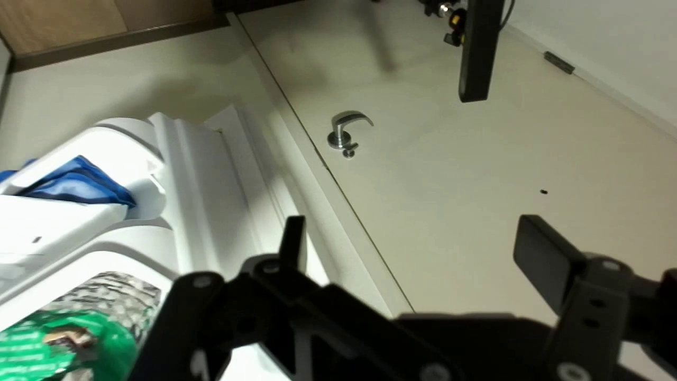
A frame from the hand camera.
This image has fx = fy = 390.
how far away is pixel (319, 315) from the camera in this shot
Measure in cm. 8.7
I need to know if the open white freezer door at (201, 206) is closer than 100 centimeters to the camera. yes
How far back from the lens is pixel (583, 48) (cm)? 131.1
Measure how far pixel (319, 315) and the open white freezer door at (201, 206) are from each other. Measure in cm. 37.4
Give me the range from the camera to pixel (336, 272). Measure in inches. 33.8
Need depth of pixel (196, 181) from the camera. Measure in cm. 45.1
